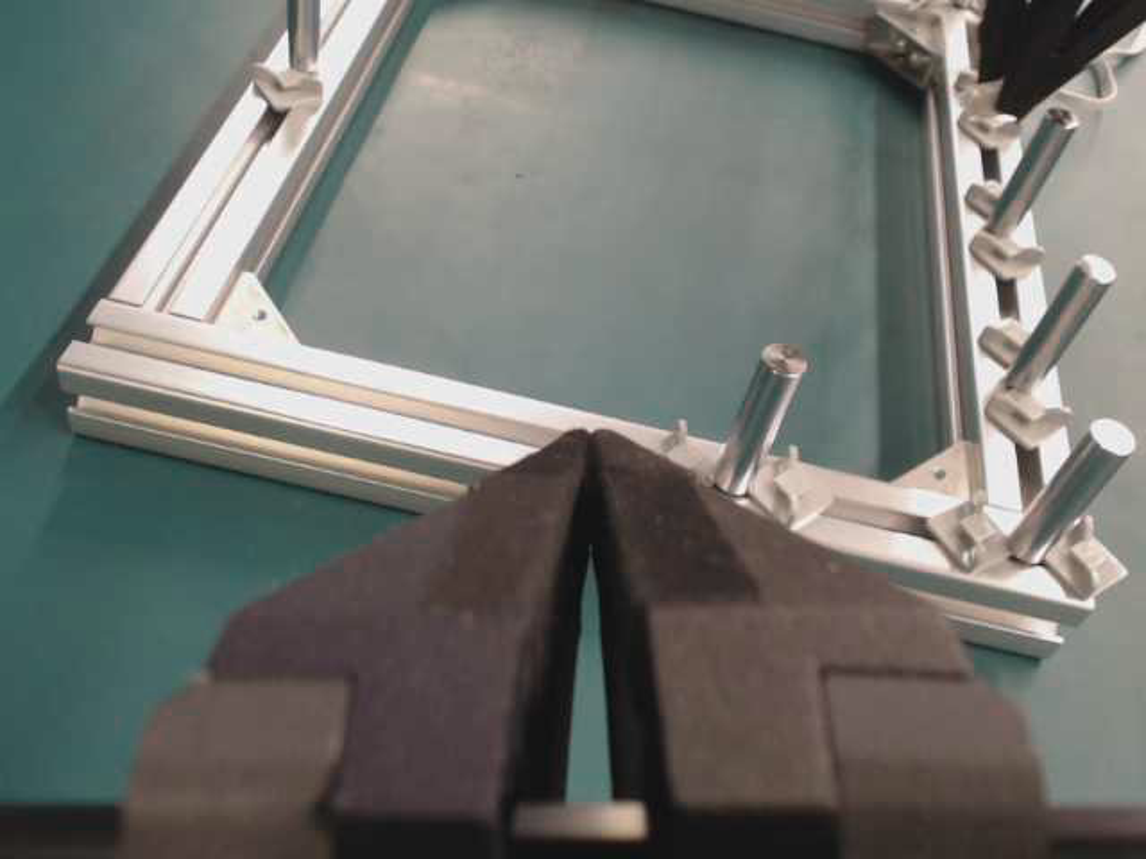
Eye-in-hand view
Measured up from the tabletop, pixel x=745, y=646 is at 22.6 centimetres.
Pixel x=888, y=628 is 22.7 centimetres above the tabletop.
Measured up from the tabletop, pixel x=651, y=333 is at 0.0 centimetres.
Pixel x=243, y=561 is 0.0 centimetres above the tabletop.
